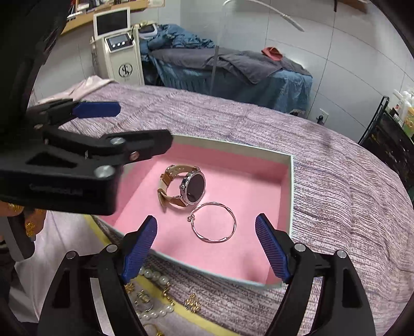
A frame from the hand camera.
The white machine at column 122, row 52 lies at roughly 35 inches from the camera.
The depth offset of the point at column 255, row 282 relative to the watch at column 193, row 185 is -4 inches.
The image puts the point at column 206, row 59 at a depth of 30 inches.
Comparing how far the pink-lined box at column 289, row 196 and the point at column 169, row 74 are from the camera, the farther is the point at column 169, row 74.
